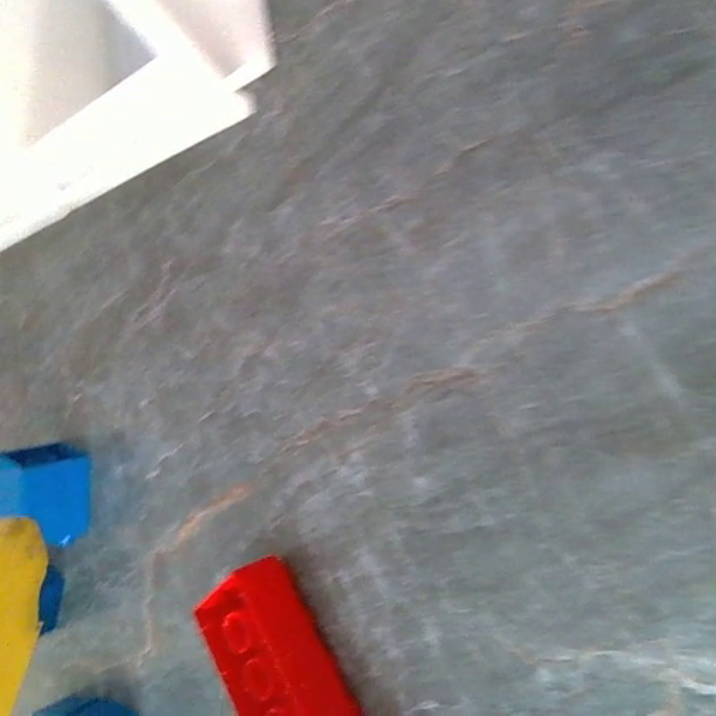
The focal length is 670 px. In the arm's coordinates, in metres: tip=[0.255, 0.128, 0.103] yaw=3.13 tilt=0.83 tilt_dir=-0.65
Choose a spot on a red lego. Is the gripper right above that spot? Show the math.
Red lego: at (274, 644)
Where the gripper would land: (625, 446)
Gap right in the picture ~ -0.102 m
Gap up in the picture ~ -0.074 m
Picture right, in the arm's axes = (cos(yaw), sin(yaw)) = (cos(3.13), sin(3.13)) = (-1.000, 0.012)
Picture up, in the arm's axes = (-sin(yaw), cos(yaw)) = (-0.012, -1.000)
Move = gap right * picture right + gap up * picture up = -0.102 * (-1.000, 0.012) + (-0.074) * (-0.012, -1.000) = (0.103, 0.073) m
Target = tip + move = (0.255, 0.128) + (0.103, 0.073) = (0.358, 0.201) m
Length of the move = sqrt(0.103**2 + 0.073**2) = 0.126 m
Lined up (within 0.02 m)? 0.126 >= 0.02, so no
